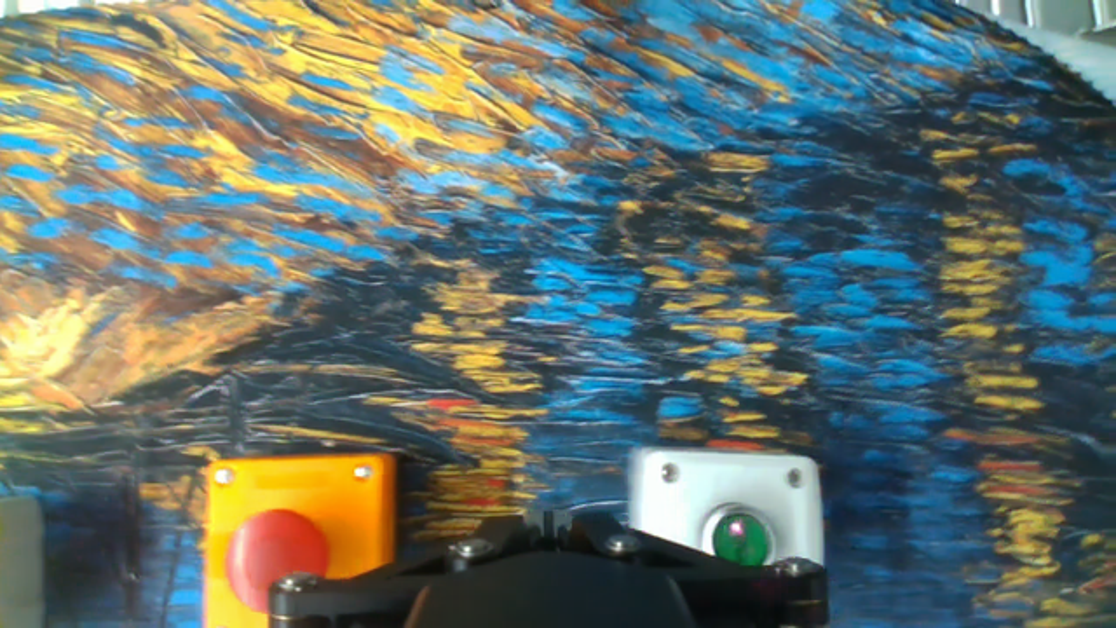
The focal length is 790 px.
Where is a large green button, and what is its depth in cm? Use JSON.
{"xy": [741, 546], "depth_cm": 31.9}
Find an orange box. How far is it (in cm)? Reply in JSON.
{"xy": [335, 489], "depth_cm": 33.3}
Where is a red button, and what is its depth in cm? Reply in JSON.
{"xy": [281, 546], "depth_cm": 30.7}
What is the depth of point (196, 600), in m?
0.38
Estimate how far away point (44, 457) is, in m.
0.39
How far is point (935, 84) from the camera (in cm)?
43.4
